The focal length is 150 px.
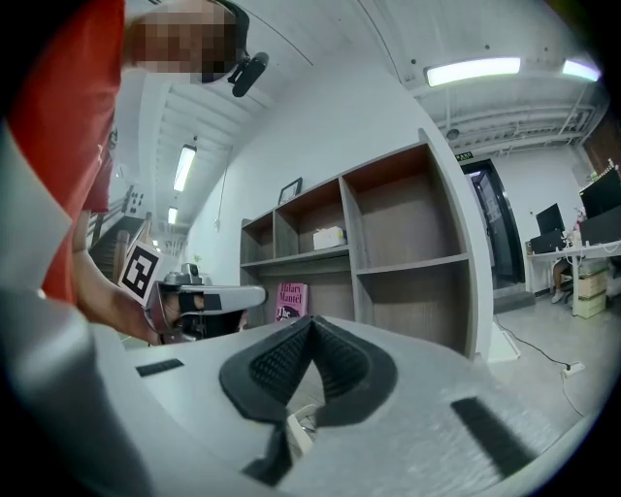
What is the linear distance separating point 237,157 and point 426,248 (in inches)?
79.09

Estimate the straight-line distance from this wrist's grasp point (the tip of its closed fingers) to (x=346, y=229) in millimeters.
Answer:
297

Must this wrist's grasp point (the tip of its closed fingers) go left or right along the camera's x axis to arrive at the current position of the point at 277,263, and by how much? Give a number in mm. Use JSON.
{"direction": "left", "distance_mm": 144}

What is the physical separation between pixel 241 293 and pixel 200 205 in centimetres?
361.7

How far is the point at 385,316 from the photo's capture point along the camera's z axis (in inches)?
15.47

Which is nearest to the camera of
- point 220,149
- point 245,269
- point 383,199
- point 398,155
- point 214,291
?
point 214,291

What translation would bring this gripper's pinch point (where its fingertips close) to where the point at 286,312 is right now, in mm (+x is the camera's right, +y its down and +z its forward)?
(-104, 238, 485)

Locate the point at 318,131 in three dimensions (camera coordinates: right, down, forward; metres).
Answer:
(0.034, -0.617, 0.681)

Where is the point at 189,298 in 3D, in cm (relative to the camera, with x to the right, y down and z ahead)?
(-13.9, 6.1, 13.1)

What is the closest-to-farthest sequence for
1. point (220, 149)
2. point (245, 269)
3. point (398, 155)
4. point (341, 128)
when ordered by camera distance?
point (398, 155) → point (341, 128) → point (245, 269) → point (220, 149)

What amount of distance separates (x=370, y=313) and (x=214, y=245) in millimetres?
1790

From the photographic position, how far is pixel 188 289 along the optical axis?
130 millimetres

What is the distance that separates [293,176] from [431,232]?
2.287ft

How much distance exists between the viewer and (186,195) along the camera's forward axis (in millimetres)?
2713

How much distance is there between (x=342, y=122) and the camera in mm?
587

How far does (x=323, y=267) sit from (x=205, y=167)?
2961mm

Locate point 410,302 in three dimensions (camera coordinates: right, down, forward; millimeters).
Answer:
(281, 165, 356)

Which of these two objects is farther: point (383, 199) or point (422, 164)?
point (383, 199)

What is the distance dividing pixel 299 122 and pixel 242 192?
0.76 m

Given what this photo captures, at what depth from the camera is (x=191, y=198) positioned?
2.85 metres

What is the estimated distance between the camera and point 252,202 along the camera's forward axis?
3.391 ft

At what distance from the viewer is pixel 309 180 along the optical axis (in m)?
0.68

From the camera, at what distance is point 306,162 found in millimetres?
712

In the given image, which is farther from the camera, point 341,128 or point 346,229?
point 341,128

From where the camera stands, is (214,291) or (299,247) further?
(299,247)

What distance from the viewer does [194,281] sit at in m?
0.18

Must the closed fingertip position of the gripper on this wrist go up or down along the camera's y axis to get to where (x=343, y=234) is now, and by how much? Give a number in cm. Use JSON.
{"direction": "up", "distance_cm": 8.2}
